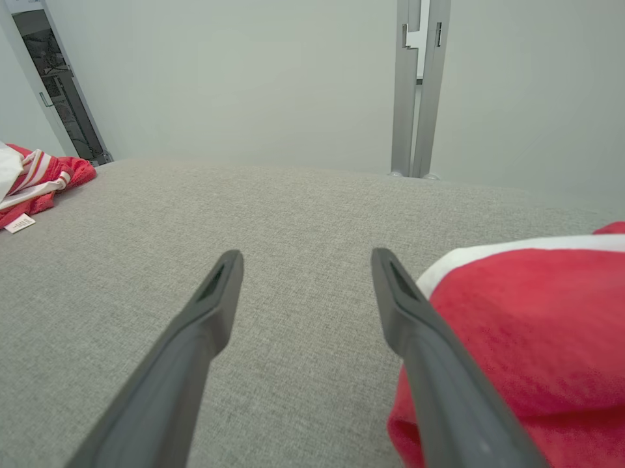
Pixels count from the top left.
The red garment at (562, 312) — depth?
Options: 81 mm | 49 mm

81 mm

I'd like the distance from the camera to the spot at (229, 107).
Options: 318 mm | 1174 mm | 491 mm | 759 mm

759 mm

Which sits further from the lens, the spot at (44, 129) or the spot at (221, 333)?
Options: the spot at (44, 129) | the spot at (221, 333)

the spot at (44, 129)

What's the depth to the spot at (71, 196)?
Options: 398 mm | 602 mm

398 mm

